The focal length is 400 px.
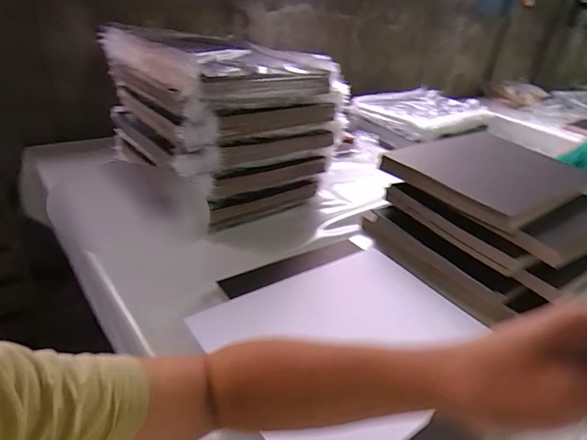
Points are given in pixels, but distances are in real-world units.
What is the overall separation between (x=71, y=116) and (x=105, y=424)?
4.693 feet

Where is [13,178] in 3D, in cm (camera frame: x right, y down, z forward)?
(-88.1, -13.1, 126.4)

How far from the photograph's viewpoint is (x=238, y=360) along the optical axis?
30.7cm

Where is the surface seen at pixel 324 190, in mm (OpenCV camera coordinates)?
(98, -93, 1266)

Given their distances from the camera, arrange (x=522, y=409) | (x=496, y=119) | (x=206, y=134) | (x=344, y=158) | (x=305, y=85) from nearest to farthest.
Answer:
(x=522, y=409)
(x=206, y=134)
(x=305, y=85)
(x=344, y=158)
(x=496, y=119)

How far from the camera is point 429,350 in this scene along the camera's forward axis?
22.5 centimetres

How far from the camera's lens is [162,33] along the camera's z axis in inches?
45.54

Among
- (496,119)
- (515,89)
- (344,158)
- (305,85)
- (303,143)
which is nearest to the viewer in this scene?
(305,85)

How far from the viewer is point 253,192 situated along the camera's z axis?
103.5cm

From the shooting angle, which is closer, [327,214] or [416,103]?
[327,214]

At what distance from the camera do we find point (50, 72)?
52.24 inches

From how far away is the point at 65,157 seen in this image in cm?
126.2

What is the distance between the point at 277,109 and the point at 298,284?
41.3 cm

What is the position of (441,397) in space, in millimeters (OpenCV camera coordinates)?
(77, 92, 209)

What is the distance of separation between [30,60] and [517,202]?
1621mm

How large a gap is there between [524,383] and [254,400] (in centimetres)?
18.3

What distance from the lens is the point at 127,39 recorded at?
3.210 feet

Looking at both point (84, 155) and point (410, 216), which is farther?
point (84, 155)

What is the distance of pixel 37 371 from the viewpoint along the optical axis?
0.225 m

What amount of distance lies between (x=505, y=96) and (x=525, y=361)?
2.648 meters

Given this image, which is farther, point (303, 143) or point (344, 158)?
point (344, 158)

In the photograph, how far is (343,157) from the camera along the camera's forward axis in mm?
1469

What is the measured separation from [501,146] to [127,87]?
42.61 inches
